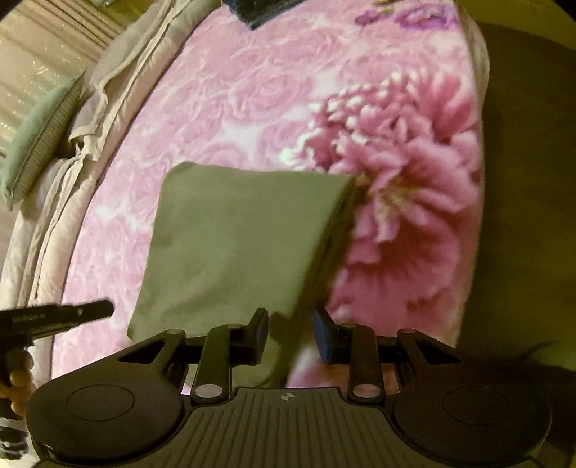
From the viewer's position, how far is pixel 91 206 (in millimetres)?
457

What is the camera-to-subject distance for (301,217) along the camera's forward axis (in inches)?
6.95

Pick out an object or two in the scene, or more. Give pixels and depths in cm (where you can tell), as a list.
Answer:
- pale green pillow [39,143]
- olive-green folded garment [237,237]: 19.9 cm

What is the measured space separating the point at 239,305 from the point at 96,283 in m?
0.328

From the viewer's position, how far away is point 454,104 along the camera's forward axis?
16.3cm

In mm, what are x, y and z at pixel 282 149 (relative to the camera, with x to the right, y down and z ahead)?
(-5, -90, 231)

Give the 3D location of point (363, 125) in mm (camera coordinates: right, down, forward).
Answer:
(62, -100, 197)

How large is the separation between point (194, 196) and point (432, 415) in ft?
0.777

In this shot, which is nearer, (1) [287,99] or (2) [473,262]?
(2) [473,262]

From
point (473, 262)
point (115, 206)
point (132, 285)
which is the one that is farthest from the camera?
point (115, 206)

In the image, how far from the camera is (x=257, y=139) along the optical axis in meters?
0.251

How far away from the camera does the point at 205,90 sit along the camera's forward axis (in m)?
0.355

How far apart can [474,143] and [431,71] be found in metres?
0.093

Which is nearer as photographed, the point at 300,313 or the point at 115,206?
the point at 300,313

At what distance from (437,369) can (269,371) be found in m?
0.110

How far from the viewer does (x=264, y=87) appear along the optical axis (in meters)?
0.280

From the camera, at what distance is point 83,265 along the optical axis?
399 mm

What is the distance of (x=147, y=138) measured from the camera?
0.406 m
